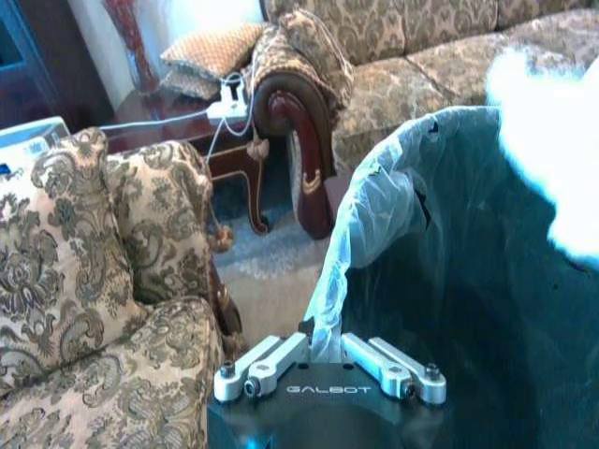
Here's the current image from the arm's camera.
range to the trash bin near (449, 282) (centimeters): 24.9
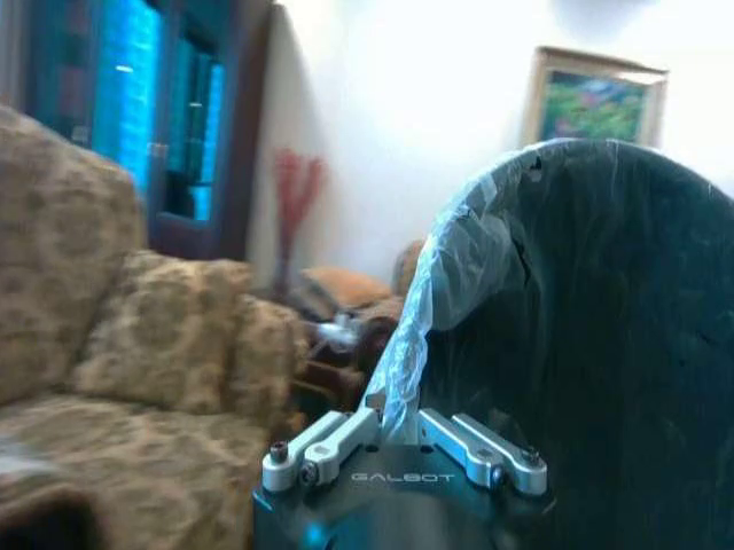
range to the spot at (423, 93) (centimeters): 248.7
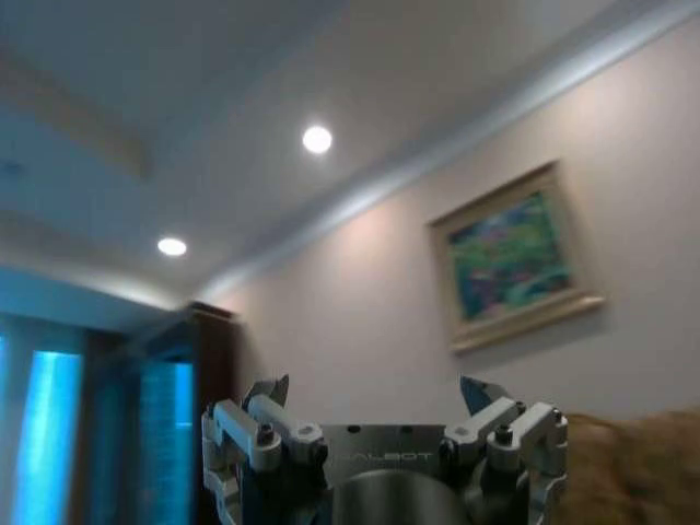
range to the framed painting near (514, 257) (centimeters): 198.7
